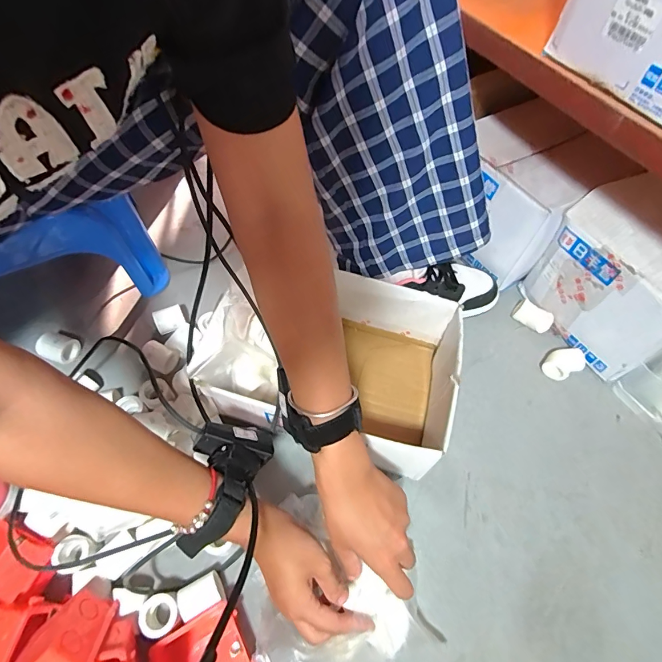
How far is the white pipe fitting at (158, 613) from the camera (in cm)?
41.7
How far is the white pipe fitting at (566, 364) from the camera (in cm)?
60.0
